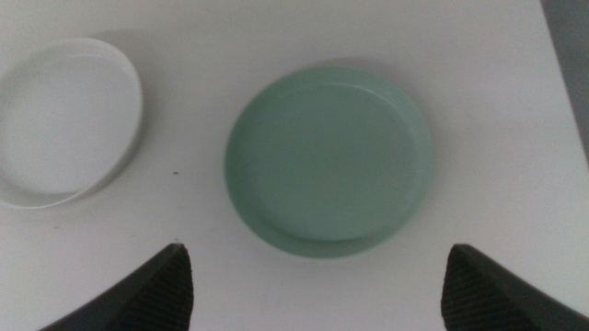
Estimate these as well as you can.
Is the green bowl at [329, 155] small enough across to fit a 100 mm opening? No
